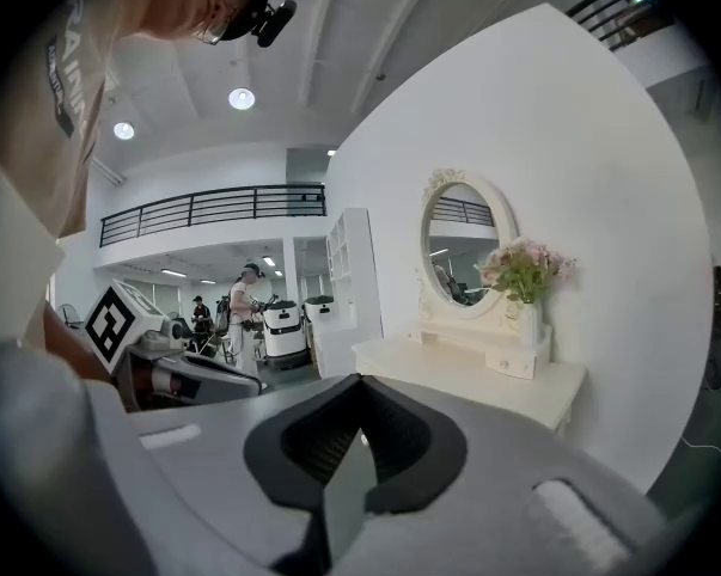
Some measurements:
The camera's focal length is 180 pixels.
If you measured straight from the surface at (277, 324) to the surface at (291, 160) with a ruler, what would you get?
roughly 3.8 m
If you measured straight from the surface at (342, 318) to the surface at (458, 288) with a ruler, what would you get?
roughly 1.5 m
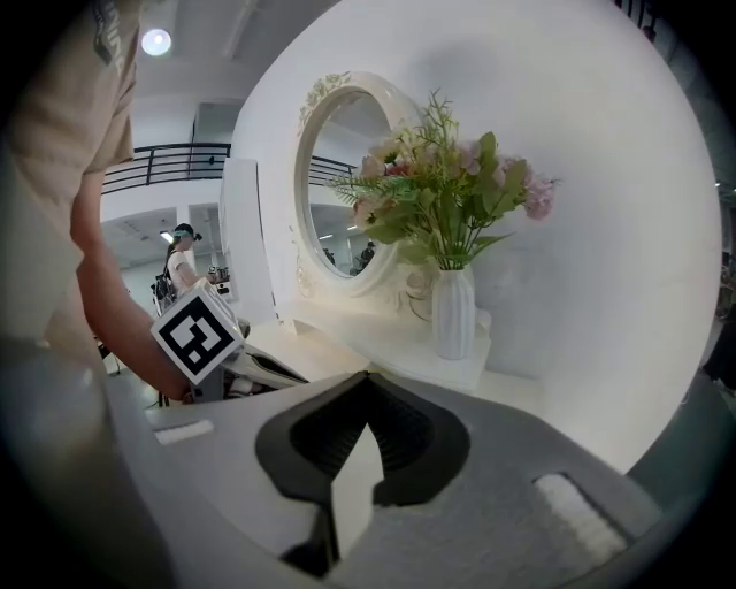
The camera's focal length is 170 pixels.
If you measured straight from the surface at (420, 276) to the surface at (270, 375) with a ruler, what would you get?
roughly 0.3 m
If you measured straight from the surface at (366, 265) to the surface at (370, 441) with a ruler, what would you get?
roughly 0.4 m
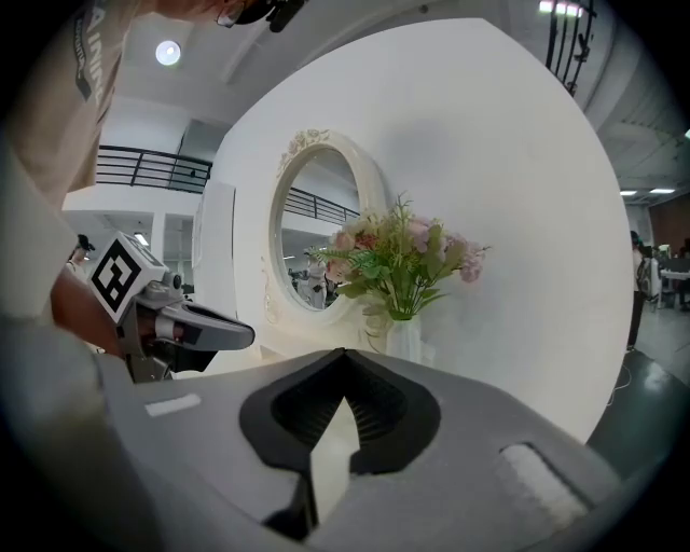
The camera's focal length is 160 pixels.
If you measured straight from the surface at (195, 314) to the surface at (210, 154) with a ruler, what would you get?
roughly 4.5 m
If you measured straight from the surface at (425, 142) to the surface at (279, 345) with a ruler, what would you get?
roughly 0.7 m
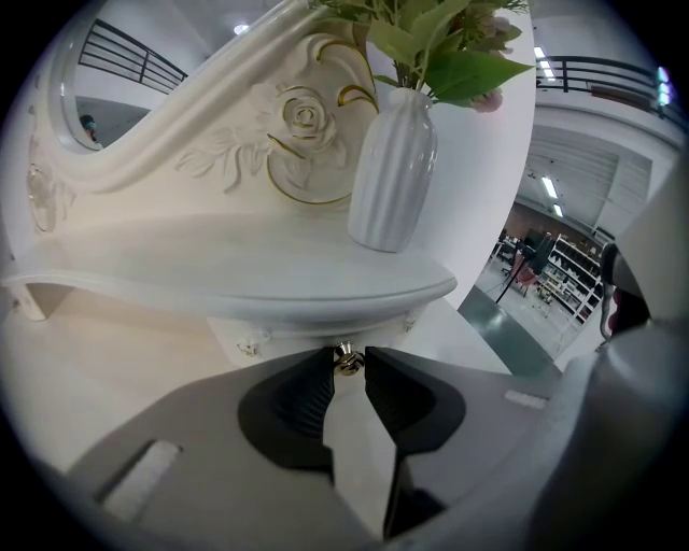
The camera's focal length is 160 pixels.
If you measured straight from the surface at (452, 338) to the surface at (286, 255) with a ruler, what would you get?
roughly 0.2 m
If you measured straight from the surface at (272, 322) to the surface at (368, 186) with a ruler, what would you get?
roughly 0.1 m
